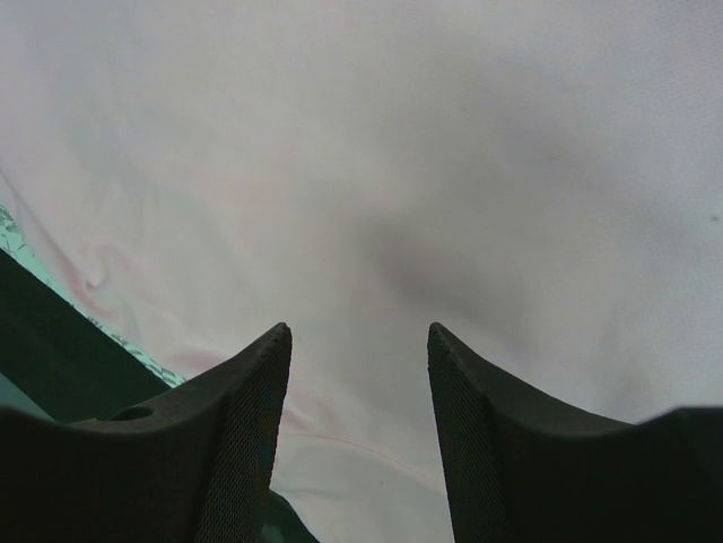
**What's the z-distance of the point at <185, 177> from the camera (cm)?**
22.9 cm

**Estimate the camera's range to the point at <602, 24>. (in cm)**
14.5 cm

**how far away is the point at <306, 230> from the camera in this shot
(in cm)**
21.2 cm

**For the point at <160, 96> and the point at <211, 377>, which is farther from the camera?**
the point at <160, 96>

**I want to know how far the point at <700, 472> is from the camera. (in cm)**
3.3 cm

